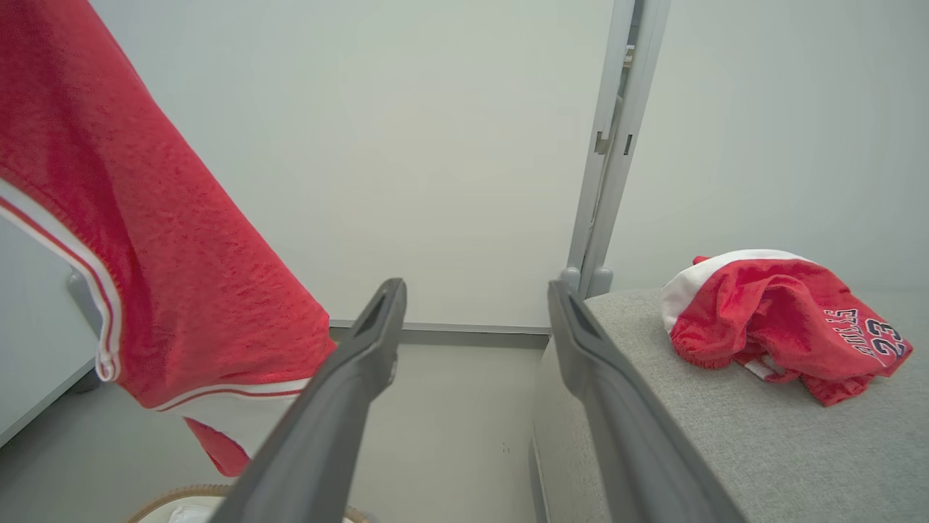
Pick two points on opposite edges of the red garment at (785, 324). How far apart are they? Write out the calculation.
Physical span ≈ 11.3 cm
Endpoints: (768, 380), (806, 259)
Apparent span = sqrt((806 - 768)^2 + (380 - 259)^2) = 127 px
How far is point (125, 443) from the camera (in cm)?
59.6
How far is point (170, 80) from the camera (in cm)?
58.0
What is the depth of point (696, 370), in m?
0.32
